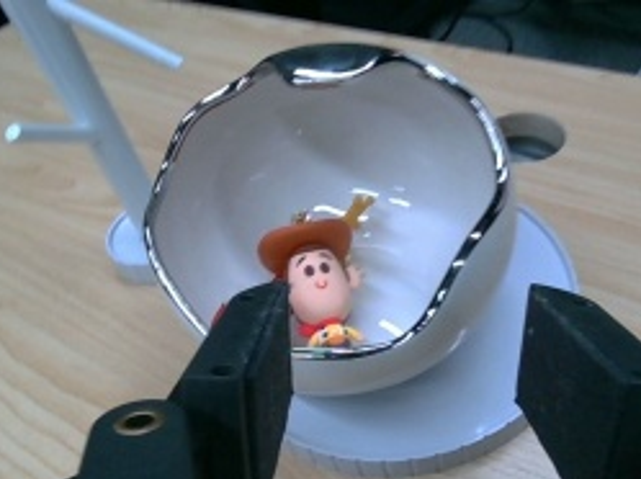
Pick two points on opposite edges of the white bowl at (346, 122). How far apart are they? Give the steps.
Physical size ≈ 13.4 cm
Opposite edges: (183, 117), (486, 303)
Size in pixels = √((486 − 183)² + (303 − 117)²) = 356 px
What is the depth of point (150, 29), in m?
0.513
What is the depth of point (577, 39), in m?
1.534
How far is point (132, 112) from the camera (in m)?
0.426
